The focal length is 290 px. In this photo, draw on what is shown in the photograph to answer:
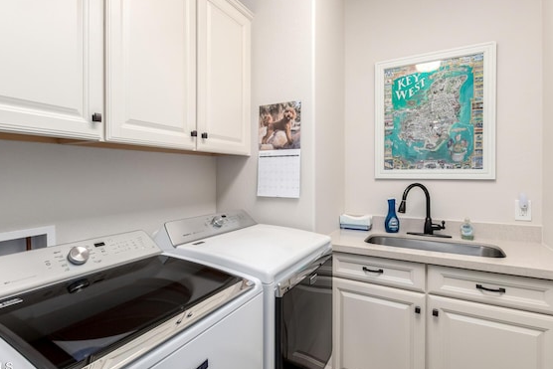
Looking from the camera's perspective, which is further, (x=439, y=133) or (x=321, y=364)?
(x=439, y=133)

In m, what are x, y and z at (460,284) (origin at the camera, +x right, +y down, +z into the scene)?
(0.88, 0.48, 1.47)

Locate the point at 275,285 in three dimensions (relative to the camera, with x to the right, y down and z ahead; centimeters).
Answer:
(-1, 37, 107)

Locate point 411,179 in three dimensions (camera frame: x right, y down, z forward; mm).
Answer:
(931, -38, 2082)

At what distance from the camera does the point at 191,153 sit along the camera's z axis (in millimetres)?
1747

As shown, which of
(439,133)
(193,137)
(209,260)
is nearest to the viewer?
(209,260)

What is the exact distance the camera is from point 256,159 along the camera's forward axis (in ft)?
6.09

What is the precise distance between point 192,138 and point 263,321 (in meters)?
0.86

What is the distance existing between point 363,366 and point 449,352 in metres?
0.46

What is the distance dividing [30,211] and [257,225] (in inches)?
43.1

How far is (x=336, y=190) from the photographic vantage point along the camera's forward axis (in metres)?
2.10

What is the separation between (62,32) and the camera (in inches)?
33.8

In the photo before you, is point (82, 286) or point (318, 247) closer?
point (82, 286)

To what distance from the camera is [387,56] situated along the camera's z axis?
2.13 metres

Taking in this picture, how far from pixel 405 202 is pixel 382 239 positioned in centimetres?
29

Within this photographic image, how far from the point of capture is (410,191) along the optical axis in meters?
2.10

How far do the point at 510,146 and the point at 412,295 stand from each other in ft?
3.68

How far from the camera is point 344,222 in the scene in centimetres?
211

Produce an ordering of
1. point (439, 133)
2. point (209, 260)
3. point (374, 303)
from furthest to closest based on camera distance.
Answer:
1. point (439, 133)
2. point (374, 303)
3. point (209, 260)

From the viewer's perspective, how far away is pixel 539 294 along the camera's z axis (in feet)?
4.39

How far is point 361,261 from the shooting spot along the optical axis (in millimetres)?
1670

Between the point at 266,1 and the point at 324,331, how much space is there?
6.43ft

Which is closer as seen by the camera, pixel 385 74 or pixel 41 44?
pixel 41 44
